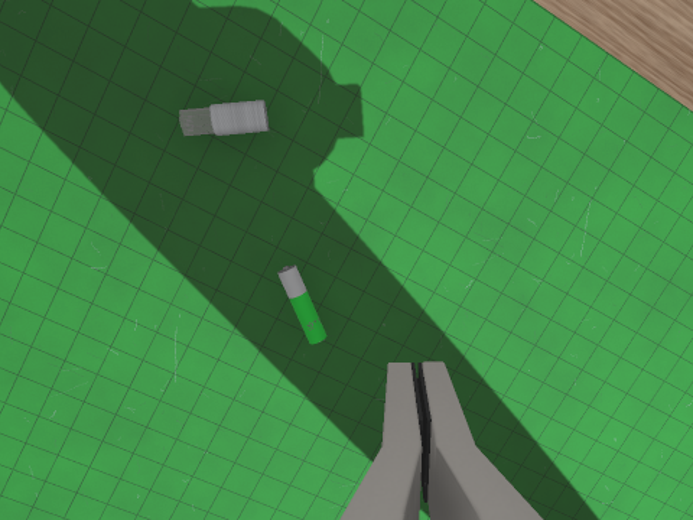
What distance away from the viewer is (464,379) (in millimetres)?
270

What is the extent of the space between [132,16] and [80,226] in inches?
4.21

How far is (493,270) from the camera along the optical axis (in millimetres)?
258

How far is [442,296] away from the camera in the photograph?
0.259m

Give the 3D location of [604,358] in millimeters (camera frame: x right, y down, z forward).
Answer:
(160, 61, 273)

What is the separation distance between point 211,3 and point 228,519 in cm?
28.8

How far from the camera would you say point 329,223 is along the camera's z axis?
0.810 feet

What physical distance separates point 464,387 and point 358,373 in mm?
65

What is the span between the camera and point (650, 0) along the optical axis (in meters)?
1.008

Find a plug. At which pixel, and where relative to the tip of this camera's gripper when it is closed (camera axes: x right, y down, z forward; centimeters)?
(225, 119), offset (-7.6, -10.4, 10.5)

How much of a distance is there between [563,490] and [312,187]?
0.253m

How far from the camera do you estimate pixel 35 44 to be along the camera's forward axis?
22.2cm

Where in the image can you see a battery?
(302, 304)

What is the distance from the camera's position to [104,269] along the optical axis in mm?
244

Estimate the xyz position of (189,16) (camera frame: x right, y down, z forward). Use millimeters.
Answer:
(-76, -119, 224)

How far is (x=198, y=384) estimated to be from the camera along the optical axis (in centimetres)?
26.0
